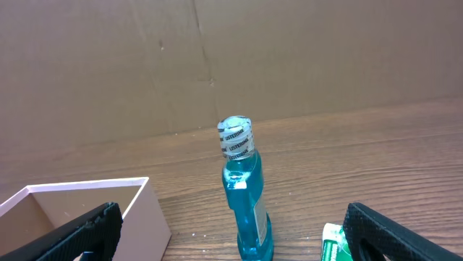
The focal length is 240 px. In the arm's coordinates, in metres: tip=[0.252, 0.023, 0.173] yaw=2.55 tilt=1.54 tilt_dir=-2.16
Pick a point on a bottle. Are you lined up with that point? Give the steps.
Bottle: pixel (245, 199)
Going straight down, the gripper lands: below the image
Offset right in the image ≈ 0.001 m
Offset up in the image ≈ 0.088 m
Image right, in the arm's axes = (cos(yaw), sin(yaw)) = (cos(2.55), sin(2.55)) = (-0.830, 0.558)
Image up, in the arm's axes = (-sin(yaw), cos(yaw)) = (-0.558, -0.830)
Move = offset right × image right + offset up × image up = 0.001 × (-0.830, 0.558) + 0.088 × (-0.558, -0.830) = (-0.050, -0.072) m
Goal = tip + move = (0.252, 0.023) + (-0.050, -0.072) = (0.202, -0.049) m
Distance to move = √((-0.050)² + (-0.072)²) = 0.088 m
Lined up (within 0.02 m)? 0.088 ≥ 0.02, so no
